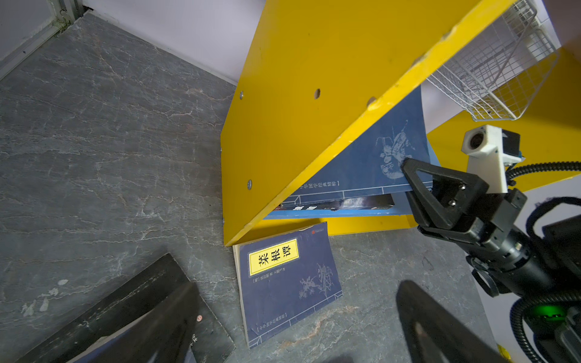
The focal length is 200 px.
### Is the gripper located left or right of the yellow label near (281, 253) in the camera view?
Right

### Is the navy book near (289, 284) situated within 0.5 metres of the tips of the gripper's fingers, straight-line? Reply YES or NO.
YES

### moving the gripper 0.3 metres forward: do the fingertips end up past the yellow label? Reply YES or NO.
YES

